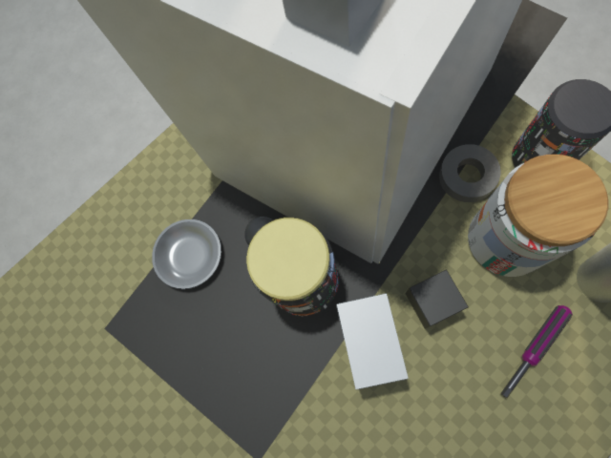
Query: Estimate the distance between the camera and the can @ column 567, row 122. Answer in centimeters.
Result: About 44.6 centimetres
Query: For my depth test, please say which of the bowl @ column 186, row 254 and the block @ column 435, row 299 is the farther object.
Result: The bowl
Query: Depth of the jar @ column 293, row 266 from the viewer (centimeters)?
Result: About 42.0 centimetres
